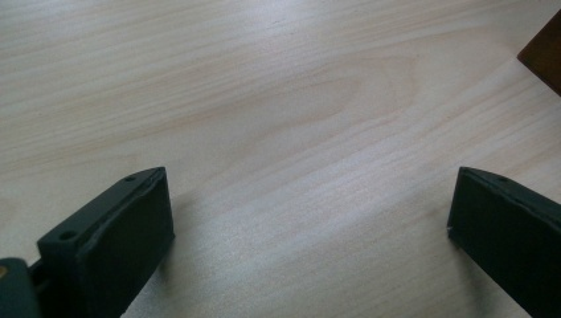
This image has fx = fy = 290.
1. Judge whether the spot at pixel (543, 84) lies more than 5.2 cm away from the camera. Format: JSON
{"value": true}
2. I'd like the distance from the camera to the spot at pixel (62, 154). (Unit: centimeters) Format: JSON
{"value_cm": 11.2}
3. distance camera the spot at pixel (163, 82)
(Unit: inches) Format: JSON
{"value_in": 5.0}
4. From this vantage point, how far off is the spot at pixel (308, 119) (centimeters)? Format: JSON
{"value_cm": 12.0}
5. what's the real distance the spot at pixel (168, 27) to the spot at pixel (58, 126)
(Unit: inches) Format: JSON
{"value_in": 2.7}
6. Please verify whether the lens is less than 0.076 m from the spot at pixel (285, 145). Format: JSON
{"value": false}
